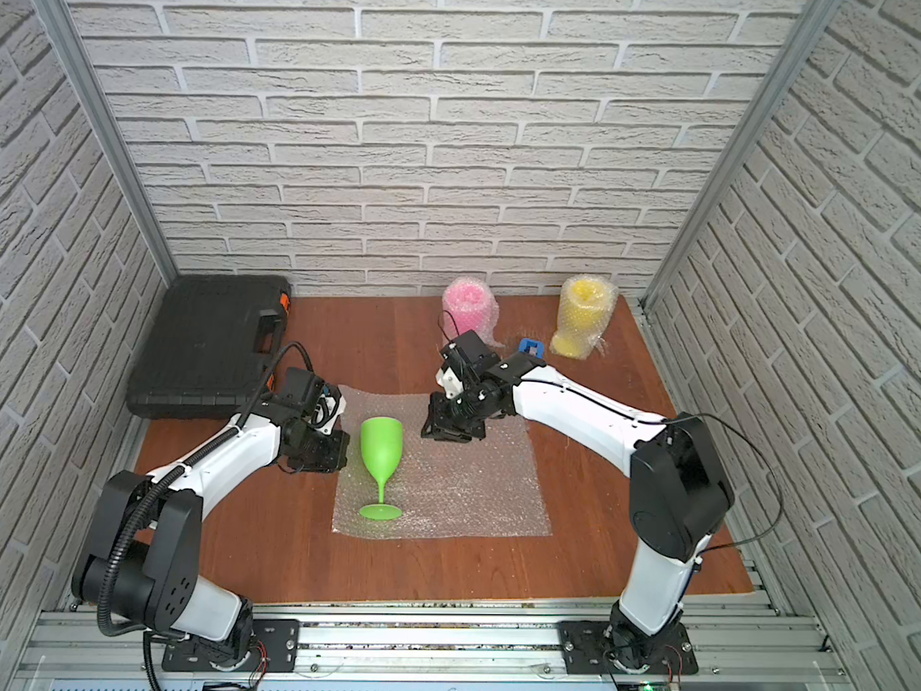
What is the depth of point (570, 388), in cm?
59.6
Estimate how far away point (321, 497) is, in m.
0.91
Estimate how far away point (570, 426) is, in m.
0.58
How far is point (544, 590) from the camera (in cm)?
81.6
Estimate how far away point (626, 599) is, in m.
0.65
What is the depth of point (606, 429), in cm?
53.8
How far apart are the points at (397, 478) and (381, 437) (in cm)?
8.6
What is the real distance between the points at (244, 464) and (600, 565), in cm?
63.6
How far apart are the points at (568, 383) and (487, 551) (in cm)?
40.0
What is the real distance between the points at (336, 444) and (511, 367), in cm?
31.3
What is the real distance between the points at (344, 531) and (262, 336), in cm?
48.2
